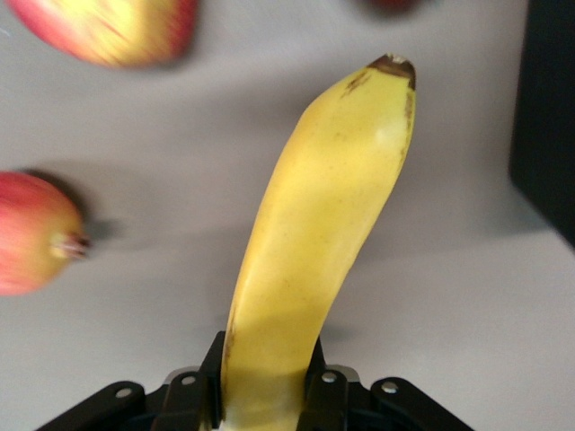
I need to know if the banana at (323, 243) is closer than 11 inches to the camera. yes
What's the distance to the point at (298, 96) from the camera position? roughly 20.9 centimeters
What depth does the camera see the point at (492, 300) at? roughly 27.7 centimeters
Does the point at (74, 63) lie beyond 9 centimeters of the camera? yes
